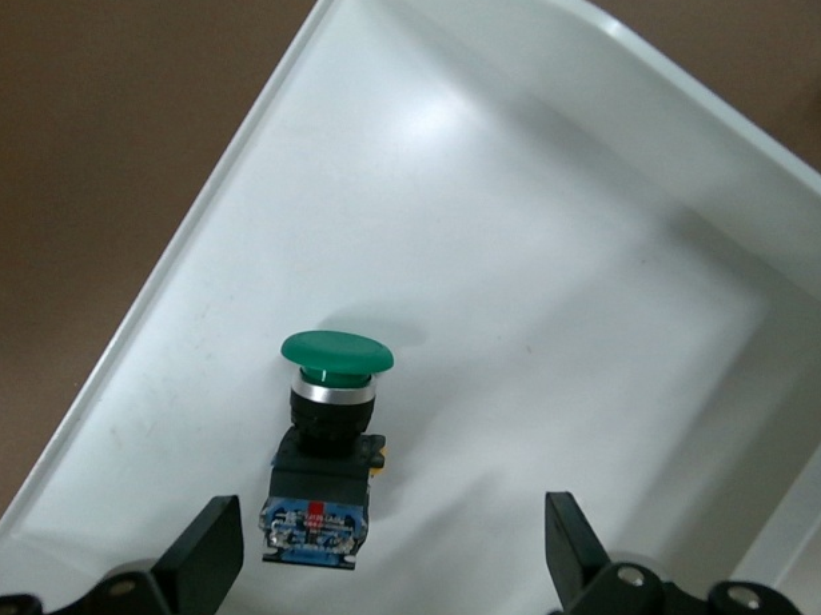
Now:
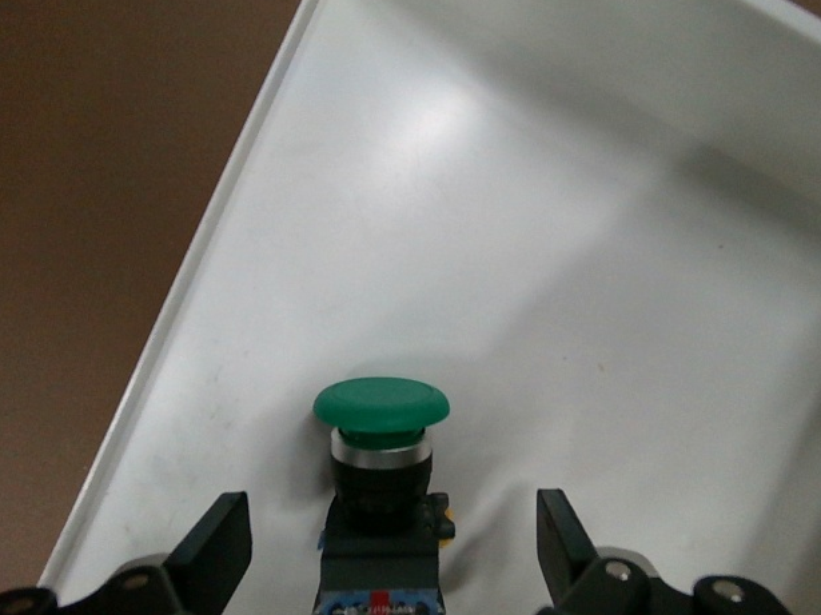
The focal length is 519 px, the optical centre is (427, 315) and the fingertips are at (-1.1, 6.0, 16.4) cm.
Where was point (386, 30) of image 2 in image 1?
[385, 39]
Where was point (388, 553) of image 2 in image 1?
[327, 472]
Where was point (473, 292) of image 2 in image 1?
[429, 272]
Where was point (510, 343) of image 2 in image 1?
[454, 318]
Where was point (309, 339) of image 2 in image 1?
[285, 292]
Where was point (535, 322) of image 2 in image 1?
[478, 304]
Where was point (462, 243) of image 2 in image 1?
[426, 230]
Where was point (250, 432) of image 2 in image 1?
[226, 363]
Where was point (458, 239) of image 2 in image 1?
[423, 226]
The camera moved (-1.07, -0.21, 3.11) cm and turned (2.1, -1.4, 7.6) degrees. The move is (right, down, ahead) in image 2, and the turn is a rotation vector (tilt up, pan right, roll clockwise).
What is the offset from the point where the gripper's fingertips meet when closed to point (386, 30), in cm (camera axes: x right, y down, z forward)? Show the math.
In image 1: (385, 39)
Lens distortion: small
Corrected for the turn = (385, 39) rotated by (-2.1, 1.4, -7.6) degrees = (364, 70)
Disparity in y = 70 - 30 = 40 px
Pixels from centre = 70 - 315 = -245 px
Depth = (focal length · move down - pixels from centre · move ahead) / disparity = (519 · (-0.21) - (-245) · 3.11) / 40 = (-108.99 - (-761.95)) / 40 = 652.96 / 40 = 16.3 cm
Right of the camera = (x - centre x) · depth / focal length = (386 - 427) · 16.3 / 519 = -1.3 cm
Down from the camera = (y - centre y) · depth / focal length = (30 - 315) · 16.3 / 519 = -9.0 cm
Offset = (right, down, depth) - fingertips = (-1.3, -9.0, 16.3) - (-1.1, 6.0, 16.4) = (-0.2, -15.0, -0.1) cm
Between the fingers? no
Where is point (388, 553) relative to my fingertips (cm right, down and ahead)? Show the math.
In image 1: (327, 472)
Lens distortion: small
Corrected for the turn = (327, 472) rotated by (-2.1, 1.4, -7.6) degrees = (362, 503)
Disparity in y = 503 - 553 = -50 px
Pixels from centre = 503 - 315 = 188 px
Depth = (focal length · move down - pixels from centre · move ahead) / disparity = (519 · (-0.21) - 188 · 3.11) / (-50) = (-108.99 - 584.68) / (-50) = -693.67 / (-50) = 13.9 cm
Right of the camera = (x - centre x) · depth / focal length = (388 - 427) · 13.9 / 519 = -1.0 cm
Down from the camera = (y - centre y) · depth / focal length = (553 - 315) · 13.9 / 519 = 6.4 cm
Offset = (right, down, depth) - fingertips = (-1.0, 6.4, 13.9) - (-1.1, 6.0, 16.4) = (0.1, 0.4, -2.5) cm
Between the fingers? maybe
